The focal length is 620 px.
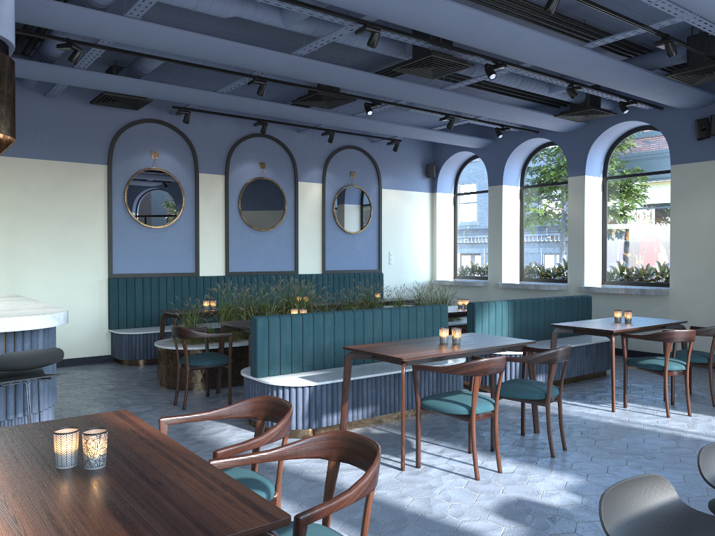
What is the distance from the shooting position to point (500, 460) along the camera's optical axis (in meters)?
4.13

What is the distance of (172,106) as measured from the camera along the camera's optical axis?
8.40 m

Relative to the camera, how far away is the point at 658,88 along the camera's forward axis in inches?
284

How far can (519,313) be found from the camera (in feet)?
23.1

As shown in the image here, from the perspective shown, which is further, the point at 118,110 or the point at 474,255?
the point at 474,255

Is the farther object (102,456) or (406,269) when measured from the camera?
(406,269)

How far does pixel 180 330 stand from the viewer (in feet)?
19.0

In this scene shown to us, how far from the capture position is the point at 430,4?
4.87 m

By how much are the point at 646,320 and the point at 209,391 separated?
15.4 ft

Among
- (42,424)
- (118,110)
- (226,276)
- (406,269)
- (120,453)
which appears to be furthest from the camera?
(406,269)

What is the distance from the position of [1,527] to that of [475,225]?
1087 cm

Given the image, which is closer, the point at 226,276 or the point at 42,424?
the point at 42,424

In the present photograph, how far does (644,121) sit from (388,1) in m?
5.48

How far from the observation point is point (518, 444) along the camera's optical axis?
4757 mm

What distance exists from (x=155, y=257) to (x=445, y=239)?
5.72m

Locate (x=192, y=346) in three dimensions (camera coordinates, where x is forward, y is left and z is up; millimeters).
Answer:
(6668, 1778, -846)

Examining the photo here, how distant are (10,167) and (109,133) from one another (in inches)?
51.8

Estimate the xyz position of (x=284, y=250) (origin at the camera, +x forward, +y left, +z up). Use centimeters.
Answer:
(1008, 119, 28)

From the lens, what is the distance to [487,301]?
6.76 meters

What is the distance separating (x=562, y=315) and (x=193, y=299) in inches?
202

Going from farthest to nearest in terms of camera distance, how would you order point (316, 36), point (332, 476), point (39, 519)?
point (316, 36), point (332, 476), point (39, 519)

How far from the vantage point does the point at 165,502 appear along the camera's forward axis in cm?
173

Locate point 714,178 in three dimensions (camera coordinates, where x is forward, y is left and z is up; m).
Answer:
(7.96, -4.59, 1.15)
